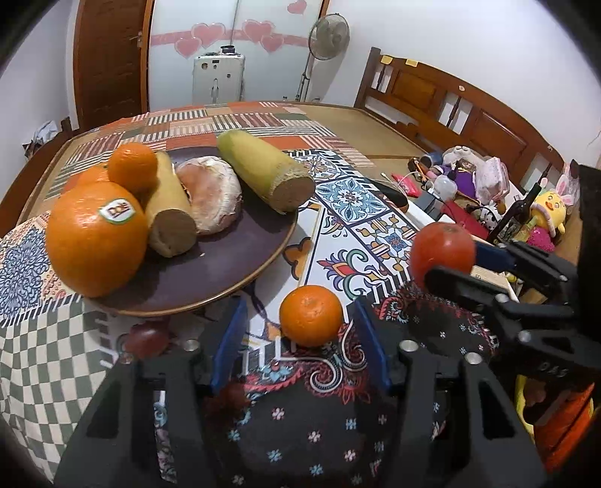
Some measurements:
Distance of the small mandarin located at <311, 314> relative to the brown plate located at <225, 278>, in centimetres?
5.2 centimetres
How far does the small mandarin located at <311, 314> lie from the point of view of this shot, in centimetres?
10.9 centimetres
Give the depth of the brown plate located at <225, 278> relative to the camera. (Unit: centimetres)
12.4 centimetres
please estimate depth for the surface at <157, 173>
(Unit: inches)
5.7 inches
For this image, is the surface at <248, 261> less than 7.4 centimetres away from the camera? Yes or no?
no
